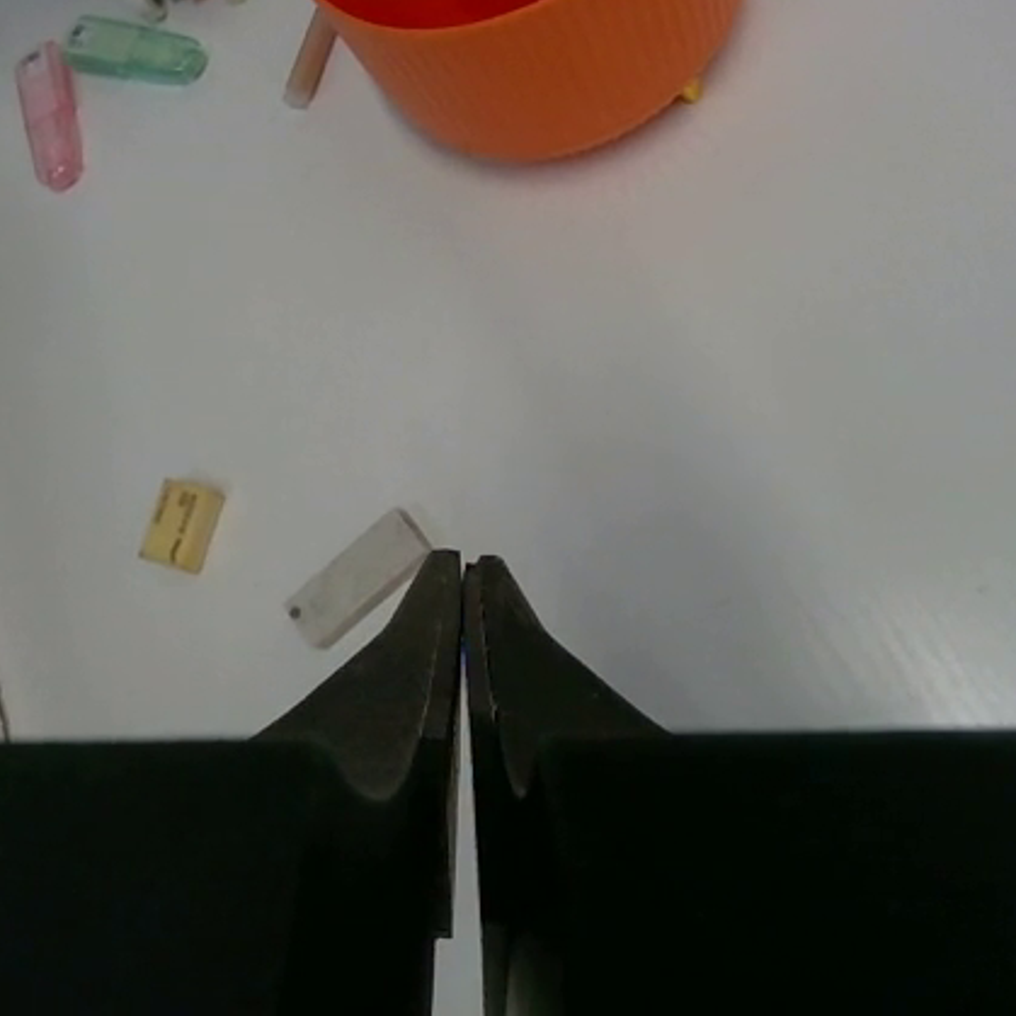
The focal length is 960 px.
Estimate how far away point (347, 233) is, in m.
0.387
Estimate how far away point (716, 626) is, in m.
0.294
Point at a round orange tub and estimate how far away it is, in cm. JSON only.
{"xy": [571, 35], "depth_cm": 27.8}
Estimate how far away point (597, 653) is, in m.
0.305
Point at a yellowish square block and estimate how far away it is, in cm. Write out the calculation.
Position in the image: (187, 508)
Edges: (168, 567), (196, 484)
Size in pixels = √((196 − 168)² + (567 − 484)²) = 88 px
Physical size ≈ 3.3 cm
Distance from the camera = focal length × physical size / size in pixels = 960 × 3.3 / 88 = 36.0 cm
